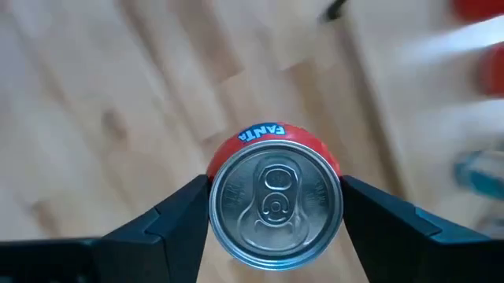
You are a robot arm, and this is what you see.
Prompt: how far away is the can at 273,172 from the camera in this shot
(Unit: inches)
Response: roughly 3.9 in

Prompt: What lateral and vertical jog brings the TCP onto the line toward the can at 273,172 (inches)?
Response: left: 0.2 in and up: 0.4 in

